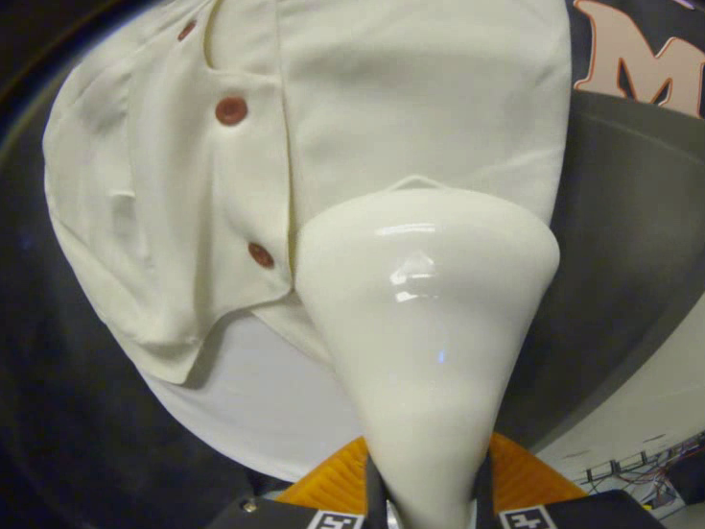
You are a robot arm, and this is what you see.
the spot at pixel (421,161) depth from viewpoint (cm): 11.5
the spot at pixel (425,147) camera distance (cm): 11.2
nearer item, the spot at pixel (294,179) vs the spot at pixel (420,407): spot at pixel (420,407)
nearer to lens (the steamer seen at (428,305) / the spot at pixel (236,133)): steamer seen at (428,305)
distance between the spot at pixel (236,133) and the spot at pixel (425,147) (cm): 8.3
